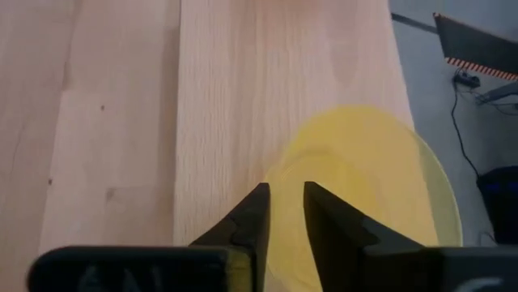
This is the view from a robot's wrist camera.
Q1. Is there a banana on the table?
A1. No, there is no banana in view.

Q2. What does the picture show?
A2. It shows a black gripper over a light wooden table with a round yellow dish on it.

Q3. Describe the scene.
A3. A round yellow dish, like a bowl or plate, sits near the edge of a pale wooden surface, with dark gripper fingers at the bottom of the view. Past the edge on the right is a grey floor with a dark cable and some dark objects.

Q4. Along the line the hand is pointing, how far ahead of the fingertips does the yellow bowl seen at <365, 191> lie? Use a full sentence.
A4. Only counting the approach direction, the yellow bowl seen at <365, 191> is forward of the fingertip plane by 5.3 cm.

